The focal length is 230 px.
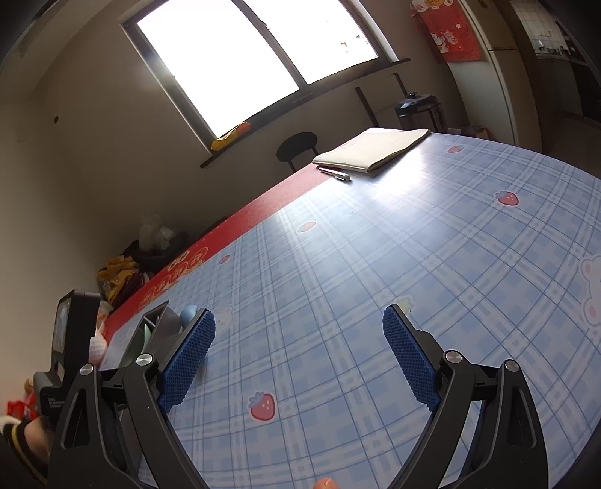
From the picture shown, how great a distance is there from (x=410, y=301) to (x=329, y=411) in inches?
3.88

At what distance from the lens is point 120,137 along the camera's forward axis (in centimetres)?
99.3

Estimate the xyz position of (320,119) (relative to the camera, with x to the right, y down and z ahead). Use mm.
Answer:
(144, -773, 1211)

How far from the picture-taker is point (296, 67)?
1.151 meters

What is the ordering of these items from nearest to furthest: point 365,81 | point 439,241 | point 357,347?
1. point 357,347
2. point 439,241
3. point 365,81

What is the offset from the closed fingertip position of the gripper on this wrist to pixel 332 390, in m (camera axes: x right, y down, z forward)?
(0.024, 0.059, 0.008)

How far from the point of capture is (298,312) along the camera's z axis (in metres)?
0.217

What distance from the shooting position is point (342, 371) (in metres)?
0.146

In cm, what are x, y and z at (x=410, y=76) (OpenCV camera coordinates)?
(79.0, -119.5, 112.2)

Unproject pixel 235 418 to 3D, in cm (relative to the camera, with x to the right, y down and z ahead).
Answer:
(-5.1, 14.1, 15.3)

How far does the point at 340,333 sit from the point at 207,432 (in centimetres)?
15.3

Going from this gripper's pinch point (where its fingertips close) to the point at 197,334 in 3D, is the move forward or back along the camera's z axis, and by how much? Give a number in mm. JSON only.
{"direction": "back", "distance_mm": 38}

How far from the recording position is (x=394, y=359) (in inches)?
5.17

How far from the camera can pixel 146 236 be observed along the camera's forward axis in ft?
3.585

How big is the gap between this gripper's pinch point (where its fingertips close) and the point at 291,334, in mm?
81

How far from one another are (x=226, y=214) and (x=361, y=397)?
1347 mm

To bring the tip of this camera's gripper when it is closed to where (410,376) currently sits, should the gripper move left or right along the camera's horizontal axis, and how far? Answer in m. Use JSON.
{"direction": "right", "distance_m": 0.045}

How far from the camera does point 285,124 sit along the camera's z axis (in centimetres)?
119.4

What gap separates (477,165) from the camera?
0.714 ft

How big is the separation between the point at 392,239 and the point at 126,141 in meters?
1.529

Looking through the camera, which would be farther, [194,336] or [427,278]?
[427,278]

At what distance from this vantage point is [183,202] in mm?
1265

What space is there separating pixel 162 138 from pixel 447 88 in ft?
6.654

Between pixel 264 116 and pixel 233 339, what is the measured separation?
4.217 feet

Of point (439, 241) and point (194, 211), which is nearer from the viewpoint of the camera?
point (439, 241)

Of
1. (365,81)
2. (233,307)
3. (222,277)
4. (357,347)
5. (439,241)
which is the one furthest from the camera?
(365,81)

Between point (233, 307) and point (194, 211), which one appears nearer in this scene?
point (233, 307)
